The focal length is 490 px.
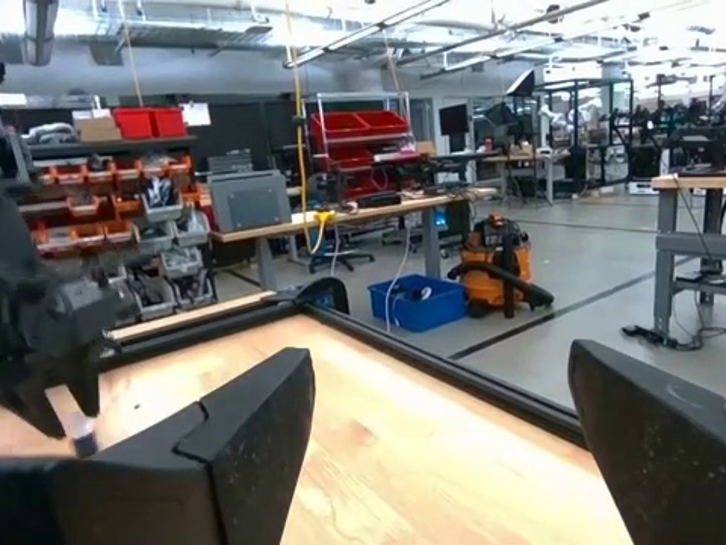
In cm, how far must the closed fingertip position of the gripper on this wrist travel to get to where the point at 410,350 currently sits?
49.0

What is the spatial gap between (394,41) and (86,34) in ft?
8.970

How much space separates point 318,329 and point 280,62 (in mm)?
4708

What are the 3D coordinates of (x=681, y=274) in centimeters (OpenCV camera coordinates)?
(168.0, 1.2, 245.5)

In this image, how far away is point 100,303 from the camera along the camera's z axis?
0.410 m

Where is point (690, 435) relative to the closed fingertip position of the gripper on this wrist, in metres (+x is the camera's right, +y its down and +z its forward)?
(0.028, 0.004, -0.043)

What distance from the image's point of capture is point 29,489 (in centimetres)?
3.6

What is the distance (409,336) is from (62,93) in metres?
3.578

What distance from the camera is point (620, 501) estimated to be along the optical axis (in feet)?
0.273

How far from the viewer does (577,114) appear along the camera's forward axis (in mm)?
4912

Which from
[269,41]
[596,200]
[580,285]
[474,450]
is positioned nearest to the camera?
[474,450]

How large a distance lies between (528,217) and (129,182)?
4013 millimetres

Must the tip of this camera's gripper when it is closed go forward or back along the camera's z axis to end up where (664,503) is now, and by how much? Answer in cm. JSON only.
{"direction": "back", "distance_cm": 3.7}

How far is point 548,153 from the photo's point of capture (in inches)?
193.46

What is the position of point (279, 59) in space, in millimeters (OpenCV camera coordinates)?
(-818, -2094, 4878)

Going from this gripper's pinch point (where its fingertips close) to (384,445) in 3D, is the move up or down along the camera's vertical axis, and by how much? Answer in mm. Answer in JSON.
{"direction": "down", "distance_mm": 134}

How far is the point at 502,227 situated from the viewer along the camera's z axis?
9.177 ft

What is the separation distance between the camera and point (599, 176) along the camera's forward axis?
516.8cm

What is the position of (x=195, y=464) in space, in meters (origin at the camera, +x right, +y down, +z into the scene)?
(-0.019, 0.022, 0.057)

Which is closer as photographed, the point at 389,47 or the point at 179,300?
the point at 179,300

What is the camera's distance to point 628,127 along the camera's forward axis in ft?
15.664

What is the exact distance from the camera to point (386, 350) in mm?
622

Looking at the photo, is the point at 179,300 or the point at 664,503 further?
the point at 179,300

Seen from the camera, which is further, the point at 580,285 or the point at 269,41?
the point at 269,41

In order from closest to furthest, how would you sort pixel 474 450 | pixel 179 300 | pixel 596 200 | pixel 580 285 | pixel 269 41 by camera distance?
pixel 474 450
pixel 179 300
pixel 580 285
pixel 269 41
pixel 596 200

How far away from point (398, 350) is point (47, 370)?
0.357m

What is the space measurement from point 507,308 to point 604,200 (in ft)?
10.414
